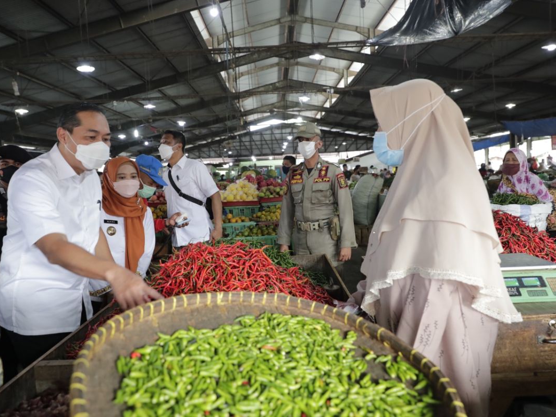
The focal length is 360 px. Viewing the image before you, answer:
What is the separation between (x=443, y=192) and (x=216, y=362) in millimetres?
1265

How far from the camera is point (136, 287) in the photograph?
1.56m

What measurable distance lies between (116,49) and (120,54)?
1.16 m

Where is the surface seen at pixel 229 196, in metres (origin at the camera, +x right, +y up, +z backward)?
(-0.97, 0.24, -7.14)

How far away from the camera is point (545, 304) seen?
2182 millimetres

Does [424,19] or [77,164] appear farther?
[424,19]

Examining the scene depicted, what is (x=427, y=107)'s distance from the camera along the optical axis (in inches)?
74.8

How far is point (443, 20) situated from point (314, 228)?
12.3ft

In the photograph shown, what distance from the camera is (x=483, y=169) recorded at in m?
17.2

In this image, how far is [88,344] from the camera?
4.15 feet

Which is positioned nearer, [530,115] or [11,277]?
[11,277]

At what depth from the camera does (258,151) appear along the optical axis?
37.9 meters

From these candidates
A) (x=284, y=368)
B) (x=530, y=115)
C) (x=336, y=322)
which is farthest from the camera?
(x=530, y=115)

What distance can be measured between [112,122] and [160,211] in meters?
16.4

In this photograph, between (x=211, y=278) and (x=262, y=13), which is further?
(x=262, y=13)

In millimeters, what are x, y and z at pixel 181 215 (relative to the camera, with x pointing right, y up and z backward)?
(-1050, -71, -3906)

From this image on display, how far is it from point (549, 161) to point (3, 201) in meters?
22.9

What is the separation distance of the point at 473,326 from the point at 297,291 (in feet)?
3.58

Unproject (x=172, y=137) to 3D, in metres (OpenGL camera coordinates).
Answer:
(-1.27, 0.86, -4.36)

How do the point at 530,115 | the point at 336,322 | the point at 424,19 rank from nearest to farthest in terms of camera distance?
the point at 336,322
the point at 424,19
the point at 530,115

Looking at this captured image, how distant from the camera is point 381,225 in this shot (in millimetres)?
1969

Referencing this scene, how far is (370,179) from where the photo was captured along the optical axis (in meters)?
7.64

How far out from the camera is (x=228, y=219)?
6518 millimetres
